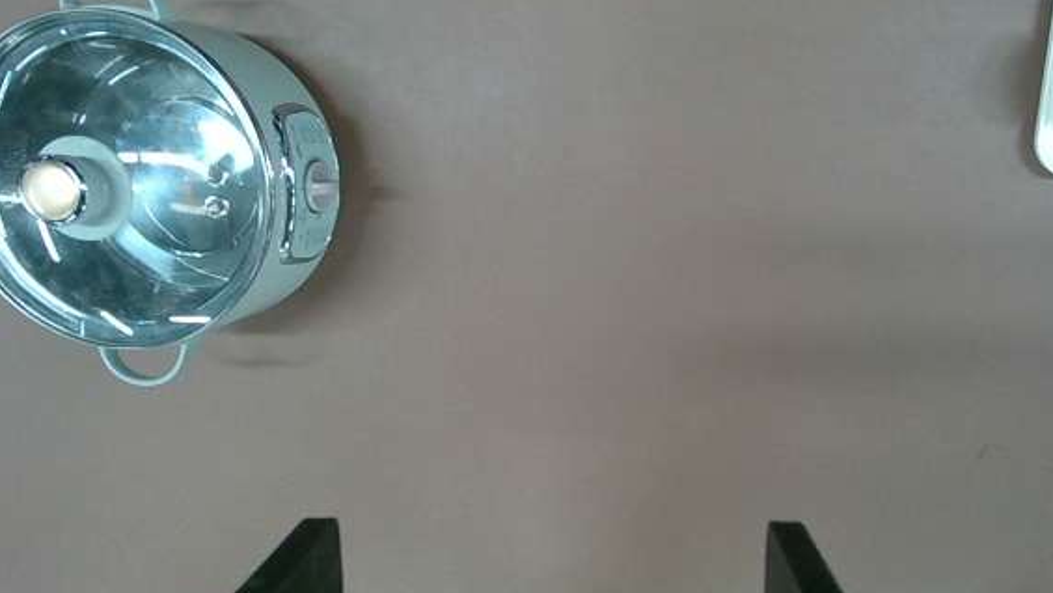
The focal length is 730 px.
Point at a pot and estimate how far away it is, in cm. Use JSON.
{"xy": [168, 168], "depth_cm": 56.4}
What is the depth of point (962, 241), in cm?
62.1
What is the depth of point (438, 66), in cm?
61.5
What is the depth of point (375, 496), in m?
0.696
